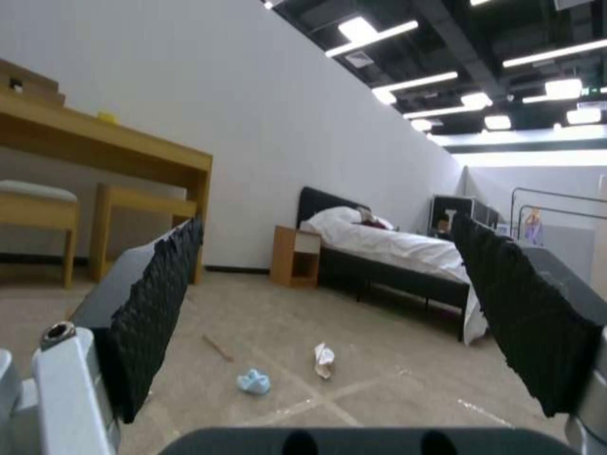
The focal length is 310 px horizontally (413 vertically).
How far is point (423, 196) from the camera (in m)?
5.60
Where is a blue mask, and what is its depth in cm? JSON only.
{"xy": [254, 381], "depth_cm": 107.3}
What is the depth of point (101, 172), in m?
2.27
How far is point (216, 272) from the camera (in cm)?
297.9
